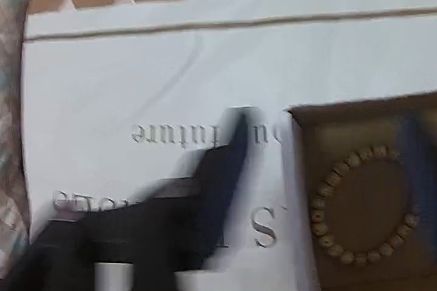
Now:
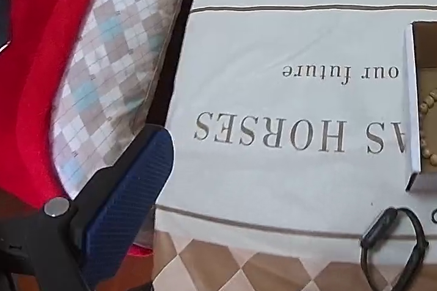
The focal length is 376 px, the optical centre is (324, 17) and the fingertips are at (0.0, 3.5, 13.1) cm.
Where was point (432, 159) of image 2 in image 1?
[343, 258]
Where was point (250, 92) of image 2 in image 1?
[101, 164]
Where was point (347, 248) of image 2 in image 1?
out of view
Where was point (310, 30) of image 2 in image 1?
[161, 68]
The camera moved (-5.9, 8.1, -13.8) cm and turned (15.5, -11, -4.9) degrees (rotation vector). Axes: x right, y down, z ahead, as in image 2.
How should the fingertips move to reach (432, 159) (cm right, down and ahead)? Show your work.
Same point in image 1: (343, 258)
Lens distortion: too large to triangulate
Depth by eye ≈ 28.4 cm
Right of the camera ≈ 8.9 cm
Down from the camera ≈ 11.7 cm
Offset = (right, down, depth) - fingertips = (8.9, 11.7, 28.4) - (0.0, 3.5, 13.1) = (8.9, 8.2, 15.3) cm
Would the fingertips close on that exact spot? no
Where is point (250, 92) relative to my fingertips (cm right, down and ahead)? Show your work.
Same point in image 1: (101, 164)
Lens distortion: too large to triangulate
Depth by eye ≈ 35.0 cm
Right of the camera ≈ -7.0 cm
Down from the camera ≈ 7.2 cm
Offset = (right, down, depth) - fingertips = (-7.0, 7.2, 35.0) - (0.0, 3.5, 13.1) = (-7.0, 3.7, 21.9) cm
Would the fingertips close on that exact spot? no
